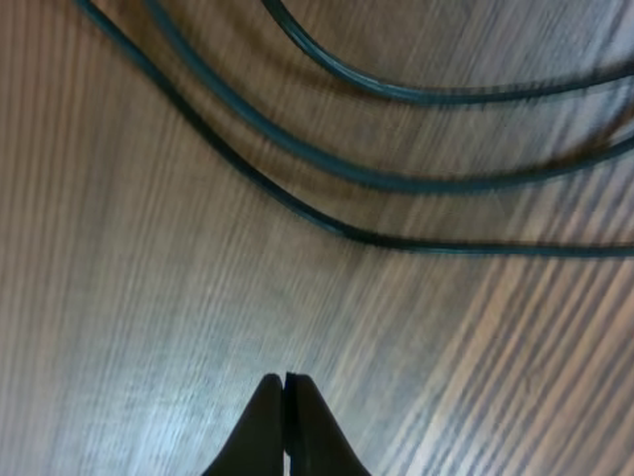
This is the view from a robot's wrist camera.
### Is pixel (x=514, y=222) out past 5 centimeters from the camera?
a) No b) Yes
b

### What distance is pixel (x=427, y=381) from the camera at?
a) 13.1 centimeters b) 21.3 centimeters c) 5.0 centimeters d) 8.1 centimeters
a

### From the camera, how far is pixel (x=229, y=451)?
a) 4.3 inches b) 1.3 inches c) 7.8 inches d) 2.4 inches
d

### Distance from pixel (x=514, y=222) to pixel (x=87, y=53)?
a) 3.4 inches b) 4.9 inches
b

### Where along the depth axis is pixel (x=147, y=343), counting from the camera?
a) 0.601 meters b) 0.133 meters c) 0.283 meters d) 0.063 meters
b

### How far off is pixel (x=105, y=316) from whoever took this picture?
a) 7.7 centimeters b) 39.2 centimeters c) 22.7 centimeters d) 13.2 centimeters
d

